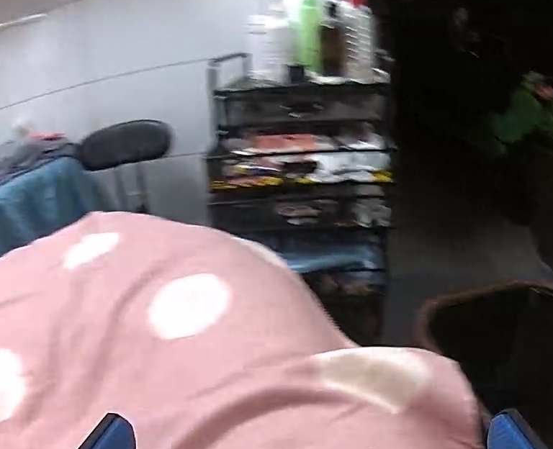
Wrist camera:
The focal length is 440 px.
> Estimate how far the point at column 151, row 431 lies from the pink polka-dot blanket at pixel column 138, row 383 in the physical scene. Reply in plain English.
Measured point to point, the pink polka-dot blanket at pixel column 138, row 383 and the point at column 151, row 431 are 69 mm apart.
> I want to know how far the pink polka-dot blanket at pixel column 138, row 383 is from the camera. Reply in plain English.
The pink polka-dot blanket at pixel column 138, row 383 sits 300 mm from the camera.
> What's the distance from my viewpoint to the point at column 151, row 431? Reply in plain English.
The photo places the point at column 151, row 431 at a depth of 236 mm.
> Need the closer of the point at column 122, row 341 and the point at column 363, row 385 to the camera. Reply in plain English.
Out of the point at column 122, row 341 and the point at column 363, row 385, closest to the camera is the point at column 363, row 385.
> Is the point at column 356, row 70 less than 2000 mm away from where the picture was taken? Yes or no?
Yes.
> Guess how far the point at column 22, row 4 is from the lens. Reply in plain English.
The point at column 22, row 4 has a depth from the camera of 1225 mm.
> Identify the one closer to the camera: the point at column 400, row 400 or the point at column 200, row 247. Reply in plain English.
Comparing how far the point at column 400, row 400 and the point at column 200, row 247 are from the camera, the nearer is the point at column 400, row 400.
> distance from the point at column 200, row 247 to the point at column 122, row 341? Reply in plain English.
The point at column 200, row 247 and the point at column 122, row 341 are 132 mm apart.
